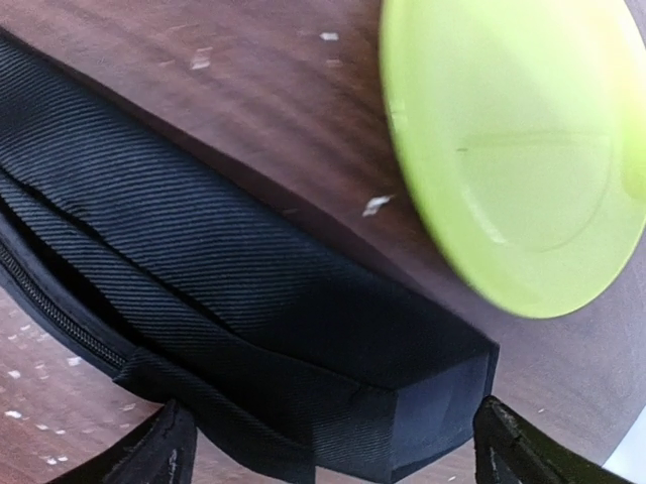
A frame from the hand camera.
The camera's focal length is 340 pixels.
you need to point at the lime-green round plate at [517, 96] - up or down in your camera picture?
(A) up
(B) down
A
Relative to the hand, does the lime-green round plate fall on the left or right?
(A) right
(B) left
A
How far in front of the tool tip does the lime-green round plate sit along the approach axis, ignoring sideways offset?
(A) 0.100m
(B) 0.010m
(C) 0.046m
(D) 0.021m
C
